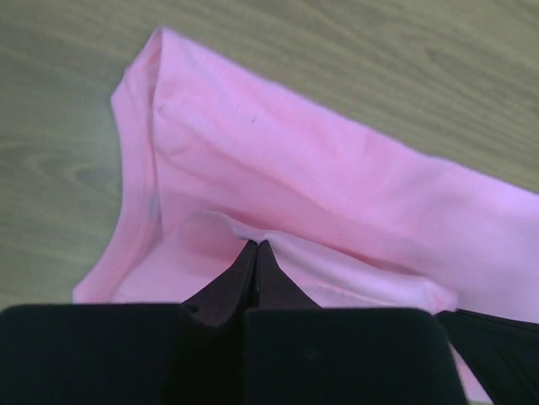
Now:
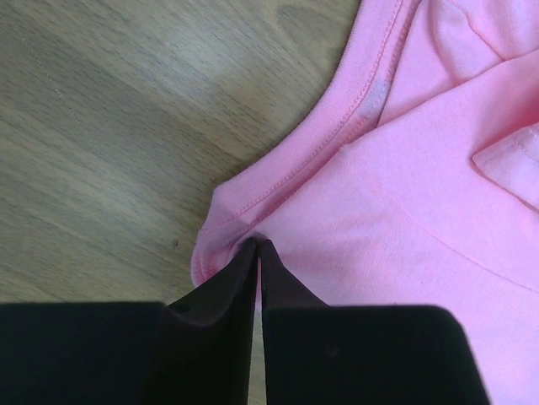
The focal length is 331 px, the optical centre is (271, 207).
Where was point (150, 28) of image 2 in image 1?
[1, 208]
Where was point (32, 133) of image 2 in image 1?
out of view
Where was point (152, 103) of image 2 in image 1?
[17, 248]
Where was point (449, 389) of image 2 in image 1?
on the gripper
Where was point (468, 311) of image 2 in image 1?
hidden
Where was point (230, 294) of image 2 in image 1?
on the gripper
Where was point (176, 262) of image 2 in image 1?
hidden
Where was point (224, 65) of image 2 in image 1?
[54, 213]
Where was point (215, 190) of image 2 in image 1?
[73, 287]
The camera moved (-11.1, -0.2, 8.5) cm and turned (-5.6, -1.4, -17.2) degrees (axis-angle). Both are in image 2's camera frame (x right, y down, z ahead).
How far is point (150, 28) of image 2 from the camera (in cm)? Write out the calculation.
In image 1: (1, 208)
Lens distortion: small
Without the rotation = (1, 208) rotated by (5.6, 1.4, 17.2) degrees = (26, 98)
Disparity in x = 26 - 150 = -124 px
Pixels from centre = 26 - 271 = -245 px
Depth = (focal length · move right - pixels from centre · move ahead) / disparity = (331 · (-11.1) - (-245) · 8.5) / (-124) = (-3674.1 - (-2082.5)) / (-124) = -1591.6 / (-124) = 12.8 cm
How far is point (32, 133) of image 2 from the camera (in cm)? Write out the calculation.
In image 1: out of view, so can't triangulate
Depth ≈ 12.9 cm
